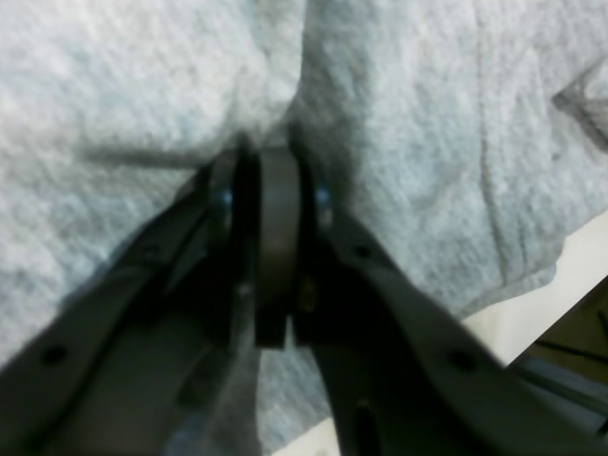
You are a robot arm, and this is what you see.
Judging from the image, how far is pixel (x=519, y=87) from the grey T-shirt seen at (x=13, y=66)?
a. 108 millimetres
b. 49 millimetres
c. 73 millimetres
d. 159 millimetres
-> d
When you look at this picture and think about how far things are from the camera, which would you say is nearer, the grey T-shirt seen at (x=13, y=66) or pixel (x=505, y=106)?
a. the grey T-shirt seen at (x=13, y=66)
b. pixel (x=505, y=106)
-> a
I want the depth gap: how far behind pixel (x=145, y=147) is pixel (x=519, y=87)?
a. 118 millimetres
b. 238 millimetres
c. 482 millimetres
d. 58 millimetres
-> d
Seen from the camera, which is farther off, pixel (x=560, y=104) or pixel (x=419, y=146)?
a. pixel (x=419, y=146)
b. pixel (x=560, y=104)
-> b
